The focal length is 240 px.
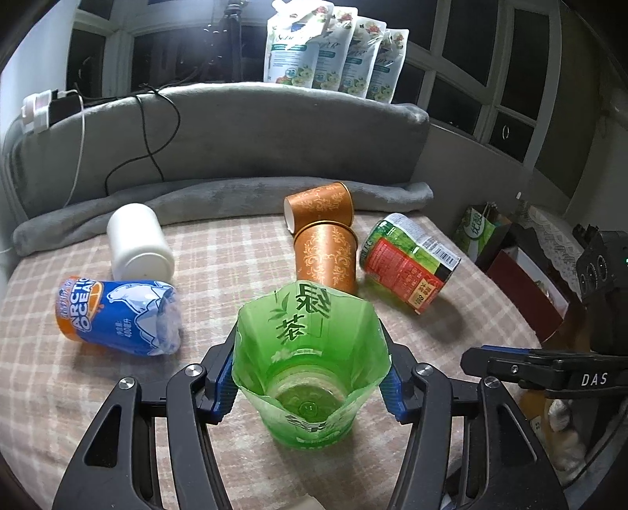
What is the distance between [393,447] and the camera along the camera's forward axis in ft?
0.47

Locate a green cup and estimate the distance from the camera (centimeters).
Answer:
[310,365], 11.8 centimeters

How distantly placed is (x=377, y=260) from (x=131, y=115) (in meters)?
0.39

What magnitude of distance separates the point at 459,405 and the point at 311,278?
0.552 feet

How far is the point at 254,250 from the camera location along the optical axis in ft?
1.01

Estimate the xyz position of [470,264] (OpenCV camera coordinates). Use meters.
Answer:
(0.277, 0.006, 0.351)

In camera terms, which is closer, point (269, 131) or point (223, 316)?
point (223, 316)

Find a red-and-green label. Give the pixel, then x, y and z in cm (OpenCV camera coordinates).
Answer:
[408, 263], at (10.0, 0.2, 22.8)

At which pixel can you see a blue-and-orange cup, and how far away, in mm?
(118, 318), 137 mm

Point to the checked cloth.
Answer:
(236, 275)

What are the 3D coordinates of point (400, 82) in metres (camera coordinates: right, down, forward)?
(0.509, -0.999, 1.013)

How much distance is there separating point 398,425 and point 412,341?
9.3 centimetres

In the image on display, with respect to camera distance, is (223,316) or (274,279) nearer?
(223,316)

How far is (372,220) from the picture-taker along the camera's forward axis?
40.9 cm

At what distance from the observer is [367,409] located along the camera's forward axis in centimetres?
17.1

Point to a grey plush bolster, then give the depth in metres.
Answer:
(236, 137), 0.316 metres

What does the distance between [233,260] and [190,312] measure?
90mm

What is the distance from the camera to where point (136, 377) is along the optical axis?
15.3cm

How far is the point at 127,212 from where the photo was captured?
213mm

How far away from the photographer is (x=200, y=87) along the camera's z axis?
0.25 metres

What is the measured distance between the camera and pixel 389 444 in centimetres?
14.6

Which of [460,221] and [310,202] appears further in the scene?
[460,221]

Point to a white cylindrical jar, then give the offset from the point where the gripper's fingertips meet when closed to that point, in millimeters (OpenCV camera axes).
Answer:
(139, 243), offset (-160, -51, 57)
